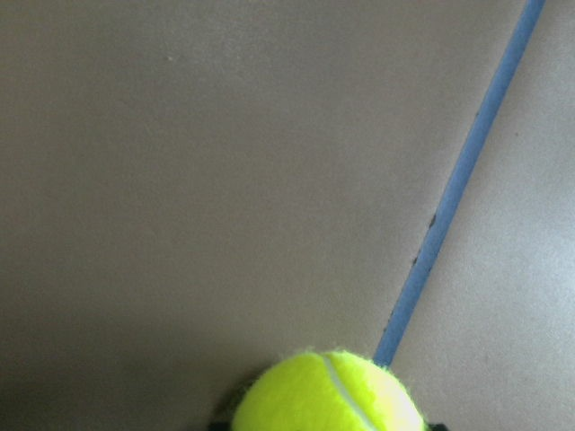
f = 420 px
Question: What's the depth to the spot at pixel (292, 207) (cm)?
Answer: That's 16.9 cm.

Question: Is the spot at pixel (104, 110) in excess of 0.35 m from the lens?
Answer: No

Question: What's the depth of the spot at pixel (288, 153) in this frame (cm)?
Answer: Estimated at 16.7 cm.

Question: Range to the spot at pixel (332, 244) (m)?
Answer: That's 0.176 m.

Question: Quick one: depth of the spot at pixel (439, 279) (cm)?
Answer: 19.5 cm, roughly.

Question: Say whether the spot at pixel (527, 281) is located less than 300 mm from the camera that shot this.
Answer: Yes

